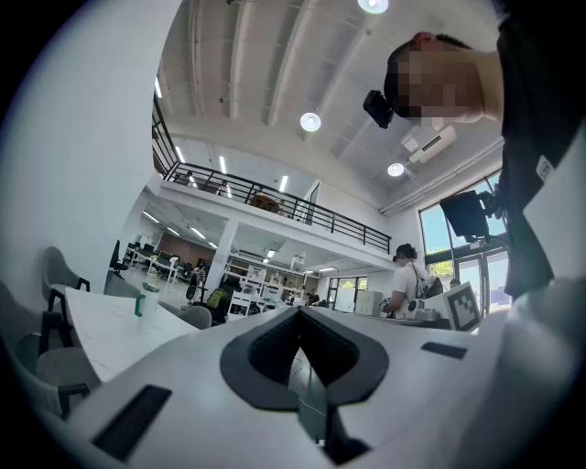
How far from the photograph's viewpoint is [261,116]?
3787mm

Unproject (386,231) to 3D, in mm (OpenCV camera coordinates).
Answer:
(3461, -187, 4519)

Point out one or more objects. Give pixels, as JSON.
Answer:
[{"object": "table", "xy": [102, 331]}]

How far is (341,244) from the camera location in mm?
3613

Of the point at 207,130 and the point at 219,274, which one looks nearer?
the point at 219,274

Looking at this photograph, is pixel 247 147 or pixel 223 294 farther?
pixel 247 147

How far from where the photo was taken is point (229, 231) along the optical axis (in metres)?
2.988

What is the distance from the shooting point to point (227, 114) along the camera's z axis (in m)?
3.825

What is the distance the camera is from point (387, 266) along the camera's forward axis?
12.678ft

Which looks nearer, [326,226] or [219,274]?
[219,274]

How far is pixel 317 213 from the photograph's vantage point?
4088 mm

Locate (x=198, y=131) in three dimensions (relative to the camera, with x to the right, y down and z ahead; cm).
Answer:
(-338.6, -373.1, 355.9)

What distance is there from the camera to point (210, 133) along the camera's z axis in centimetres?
366.1

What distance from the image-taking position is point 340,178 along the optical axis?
4.430m

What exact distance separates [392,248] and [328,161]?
3802 mm

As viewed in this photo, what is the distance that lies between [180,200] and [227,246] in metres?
1.794

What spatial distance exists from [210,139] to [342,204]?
5.048 meters

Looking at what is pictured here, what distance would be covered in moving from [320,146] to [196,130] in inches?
178.75
